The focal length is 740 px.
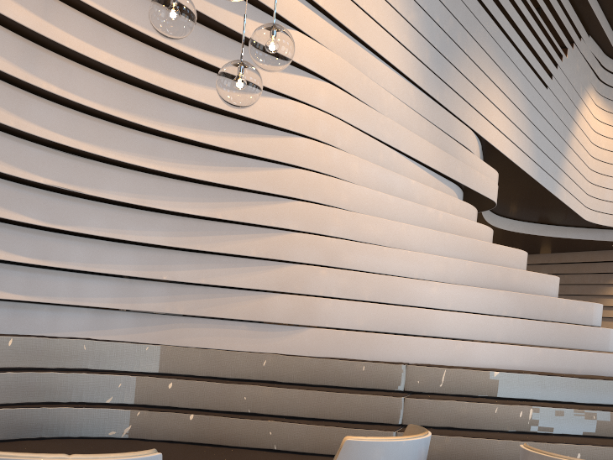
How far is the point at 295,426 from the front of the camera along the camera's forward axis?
3.97 metres

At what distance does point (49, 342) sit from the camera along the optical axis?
12.6 feet

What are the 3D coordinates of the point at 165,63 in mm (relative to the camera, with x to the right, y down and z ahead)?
(-675, -791, 3725)

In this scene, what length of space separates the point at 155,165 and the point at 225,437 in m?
1.49

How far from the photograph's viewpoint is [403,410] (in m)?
4.14

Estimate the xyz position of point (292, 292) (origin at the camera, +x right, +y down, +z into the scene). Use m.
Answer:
(-0.08, 0.36, 4.27)

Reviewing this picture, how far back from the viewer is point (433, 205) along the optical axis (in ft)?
17.9

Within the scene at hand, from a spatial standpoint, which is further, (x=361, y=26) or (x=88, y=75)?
(x=361, y=26)

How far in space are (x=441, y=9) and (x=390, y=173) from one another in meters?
1.61

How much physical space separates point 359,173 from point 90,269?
1772 millimetres

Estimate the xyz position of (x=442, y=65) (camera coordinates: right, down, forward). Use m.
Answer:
(1.05, -1.26, 5.91)

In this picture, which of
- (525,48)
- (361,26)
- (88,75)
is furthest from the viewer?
(525,48)

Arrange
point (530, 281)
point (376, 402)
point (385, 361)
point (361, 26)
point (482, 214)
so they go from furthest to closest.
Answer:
point (482, 214)
point (530, 281)
point (361, 26)
point (385, 361)
point (376, 402)

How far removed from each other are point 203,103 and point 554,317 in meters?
2.89

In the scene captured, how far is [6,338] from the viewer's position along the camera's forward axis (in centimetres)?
365

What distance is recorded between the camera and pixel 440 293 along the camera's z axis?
15.5ft

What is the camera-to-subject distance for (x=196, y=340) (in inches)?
164

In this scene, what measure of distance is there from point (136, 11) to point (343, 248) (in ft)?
5.70

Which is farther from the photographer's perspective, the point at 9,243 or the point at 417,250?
the point at 417,250

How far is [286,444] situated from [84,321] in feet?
4.21

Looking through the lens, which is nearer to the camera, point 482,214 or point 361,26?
point 361,26

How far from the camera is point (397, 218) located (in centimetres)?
492

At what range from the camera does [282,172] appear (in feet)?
14.0
